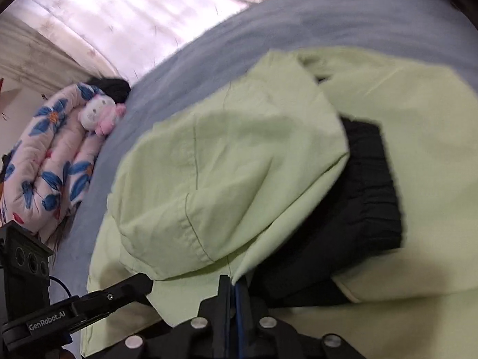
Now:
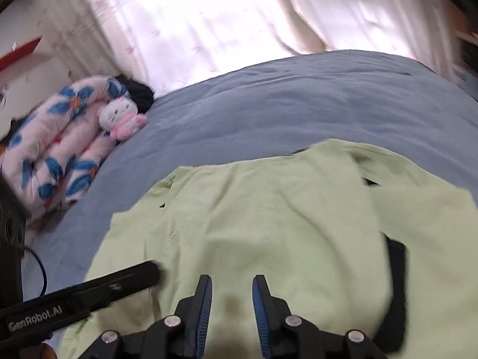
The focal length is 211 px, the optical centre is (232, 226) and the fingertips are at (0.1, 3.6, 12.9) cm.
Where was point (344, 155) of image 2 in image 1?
[288, 59]
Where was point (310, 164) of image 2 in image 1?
[257, 78]
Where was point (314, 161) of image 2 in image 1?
[261, 73]
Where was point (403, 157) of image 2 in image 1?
[359, 47]
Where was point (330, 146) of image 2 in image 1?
[274, 56]
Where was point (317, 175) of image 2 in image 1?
[264, 84]
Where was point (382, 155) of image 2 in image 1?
[334, 50]
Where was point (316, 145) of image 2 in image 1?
[261, 60]
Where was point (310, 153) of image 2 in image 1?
[256, 69]
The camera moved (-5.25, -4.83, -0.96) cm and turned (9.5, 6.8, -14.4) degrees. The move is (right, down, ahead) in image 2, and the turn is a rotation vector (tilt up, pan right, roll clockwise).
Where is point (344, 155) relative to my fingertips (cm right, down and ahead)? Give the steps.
Same point in image 1: (288, 59)
Lens distortion: too large to triangulate
Depth ≈ 21.0 cm
Right of the camera ≈ 13.0 cm
Down from the camera ≈ -8.1 cm
From the fingertips = (right, down, depth) − fingertips = (13.0, -8.1, 21.0) − (0.1, 3.6, 12.9) = (12.9, -11.7, 8.1) cm
Between the fingers? no
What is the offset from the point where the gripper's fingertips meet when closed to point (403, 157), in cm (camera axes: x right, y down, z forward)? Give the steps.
Same point in image 1: (359, 47)
Lens distortion: too large to triangulate
Depth ≈ 19.8 cm
Right of the camera ≈ 22.5 cm
Down from the camera ≈ -9.1 cm
From the fingertips = (right, down, depth) − fingertips = (22.5, -9.1, 19.8) − (0.1, 3.6, 12.9) = (22.4, -12.7, 6.9) cm
Between the fingers? no
